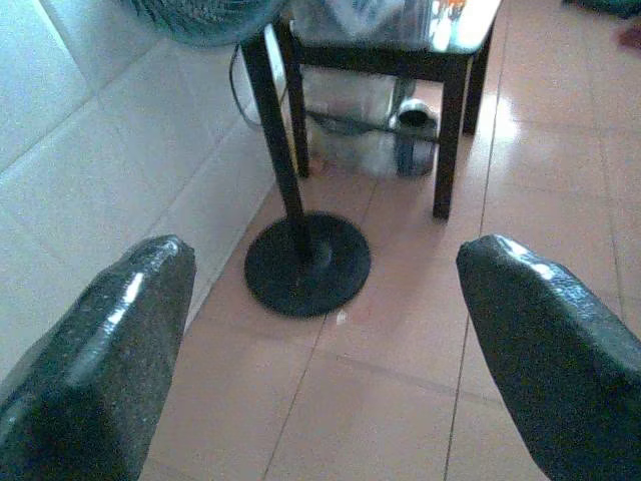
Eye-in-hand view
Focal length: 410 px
Question: Which of these is closer to the viewer: the point at 598,334 or the point at 245,263?
Answer: Of the point at 598,334 and the point at 245,263, the camera is closer to the point at 598,334.

Question: For this image, is the point at 135,189 less than 200 centimetres away from the camera? Reply YES or NO.
Answer: YES

Question: What's the z-distance of the point at 409,352 from the camera?
Answer: The distance between the lens and the point at 409,352 is 79.1 centimetres.

Question: Need depth of the point at 226,143 from the camera.
Answer: The scene depth at the point at 226,143 is 85.7 centimetres.

